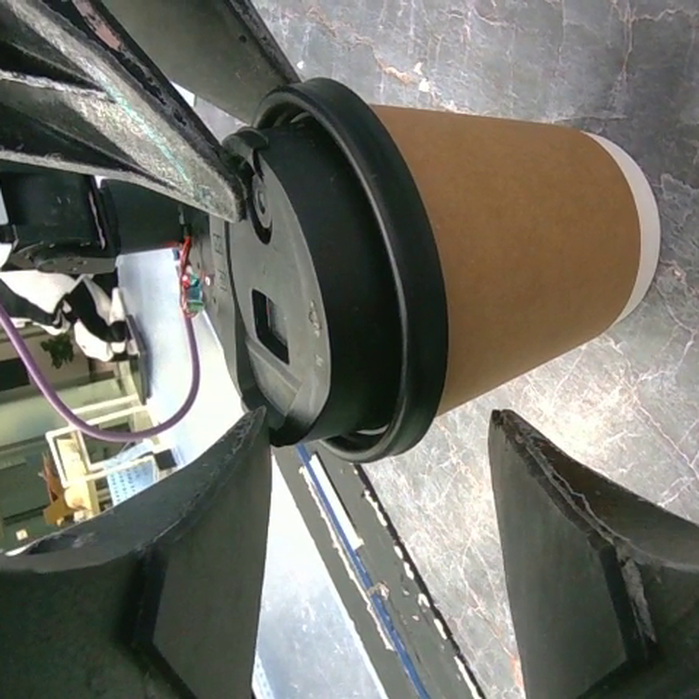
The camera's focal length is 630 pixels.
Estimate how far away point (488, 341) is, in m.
0.130
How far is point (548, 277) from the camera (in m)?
0.140
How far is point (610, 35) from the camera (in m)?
0.170
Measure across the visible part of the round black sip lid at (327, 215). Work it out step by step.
Actual size ≈ 7.9 cm
Edge pixels: (310, 81), (360, 461)
Size in pixels = √((360 − 310)² + (461 − 81)²) = 383 px
